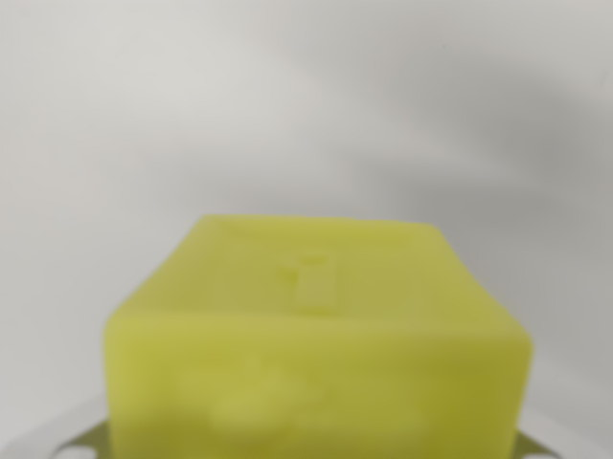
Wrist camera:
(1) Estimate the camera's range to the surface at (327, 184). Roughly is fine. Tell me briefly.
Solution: Estimated at 0.23 m.
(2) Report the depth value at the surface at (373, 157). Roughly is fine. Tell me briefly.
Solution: 0.23 m from the camera.
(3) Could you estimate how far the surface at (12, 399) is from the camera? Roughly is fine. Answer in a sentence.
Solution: The camera is 0.27 m from the surface at (12, 399).
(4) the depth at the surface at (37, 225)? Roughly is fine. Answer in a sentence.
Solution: I'd estimate 0.24 m.
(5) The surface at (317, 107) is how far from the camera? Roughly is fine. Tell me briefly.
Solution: Somewhere near 0.22 m.
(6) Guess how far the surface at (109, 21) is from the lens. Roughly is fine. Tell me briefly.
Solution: Looks like 0.21 m.
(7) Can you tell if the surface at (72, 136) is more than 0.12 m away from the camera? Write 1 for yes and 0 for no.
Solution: 1
